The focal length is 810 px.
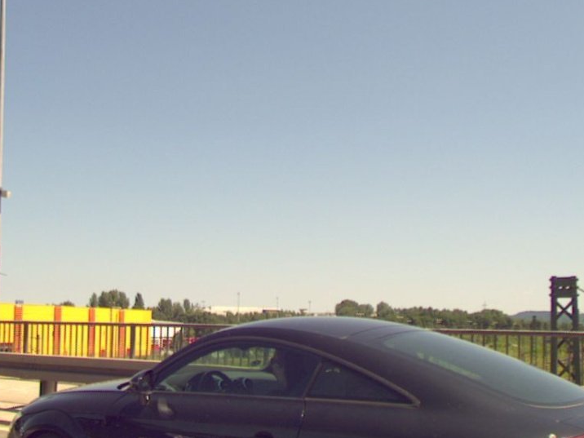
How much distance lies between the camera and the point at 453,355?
355cm

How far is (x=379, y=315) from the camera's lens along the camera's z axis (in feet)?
14.6

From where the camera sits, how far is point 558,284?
42.2ft

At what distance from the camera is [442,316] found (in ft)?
14.3

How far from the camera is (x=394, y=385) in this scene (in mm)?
4075

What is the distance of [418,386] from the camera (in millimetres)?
3850

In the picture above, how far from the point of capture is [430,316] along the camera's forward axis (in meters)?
4.62

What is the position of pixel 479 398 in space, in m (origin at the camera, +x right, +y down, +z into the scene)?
(0.96, 0.91, 4.35)

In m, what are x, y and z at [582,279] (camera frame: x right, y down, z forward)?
(4.33, 0.91, 12.93)

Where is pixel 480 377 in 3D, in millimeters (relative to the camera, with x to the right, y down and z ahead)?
(806, 669, 3611)

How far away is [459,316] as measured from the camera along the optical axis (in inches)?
171

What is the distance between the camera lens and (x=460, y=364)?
11.7 feet
